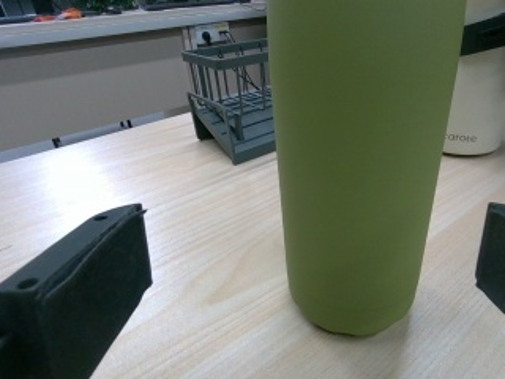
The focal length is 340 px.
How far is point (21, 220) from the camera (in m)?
0.290
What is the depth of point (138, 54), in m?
1.476
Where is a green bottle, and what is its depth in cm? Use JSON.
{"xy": [363, 54], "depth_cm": 10.3}
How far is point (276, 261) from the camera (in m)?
0.227
